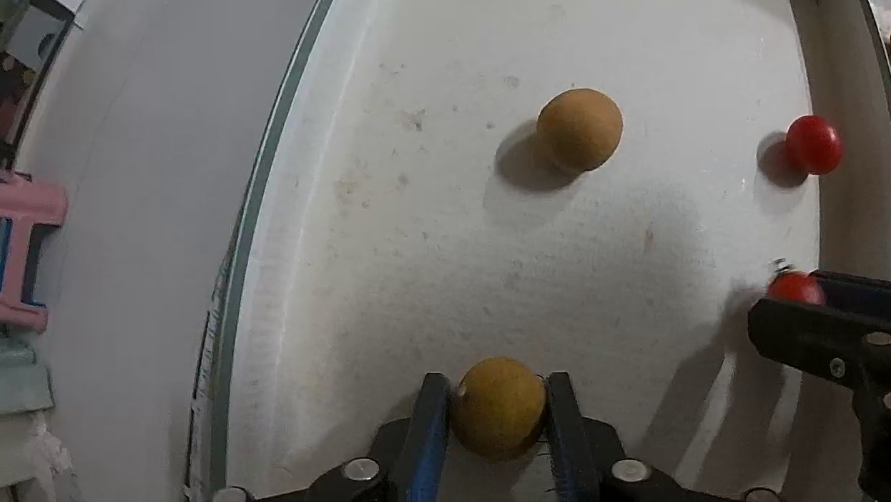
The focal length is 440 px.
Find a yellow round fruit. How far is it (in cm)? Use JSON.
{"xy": [498, 418], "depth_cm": 10.4}
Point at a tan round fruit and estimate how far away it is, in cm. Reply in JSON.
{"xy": [579, 129], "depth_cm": 11.5}
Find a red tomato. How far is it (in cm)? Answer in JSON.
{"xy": [813, 144], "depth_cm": 12.2}
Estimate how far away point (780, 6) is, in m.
0.149
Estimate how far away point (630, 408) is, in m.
0.128
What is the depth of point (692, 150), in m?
0.138
